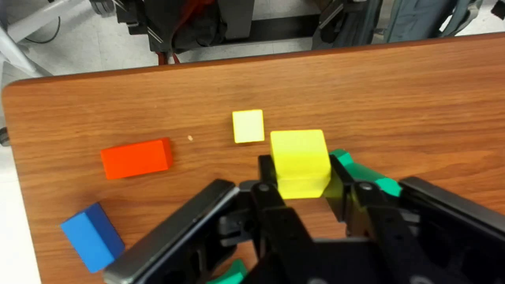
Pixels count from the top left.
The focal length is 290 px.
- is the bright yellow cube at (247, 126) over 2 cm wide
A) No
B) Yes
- B
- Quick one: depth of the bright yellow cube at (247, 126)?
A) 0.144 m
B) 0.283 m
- B
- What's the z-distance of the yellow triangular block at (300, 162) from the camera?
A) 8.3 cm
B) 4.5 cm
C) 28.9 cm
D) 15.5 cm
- D
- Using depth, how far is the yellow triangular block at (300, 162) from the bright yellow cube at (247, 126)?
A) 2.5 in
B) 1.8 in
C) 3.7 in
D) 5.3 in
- D
